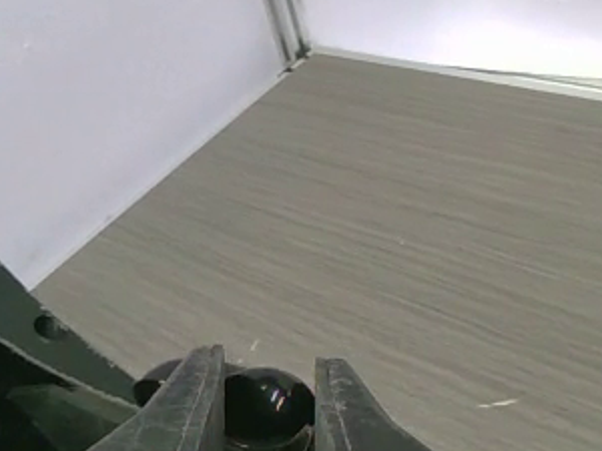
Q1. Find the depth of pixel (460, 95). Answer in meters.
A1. 0.763 m

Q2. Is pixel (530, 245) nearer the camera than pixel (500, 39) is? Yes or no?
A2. Yes

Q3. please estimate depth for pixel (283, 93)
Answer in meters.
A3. 0.853 m

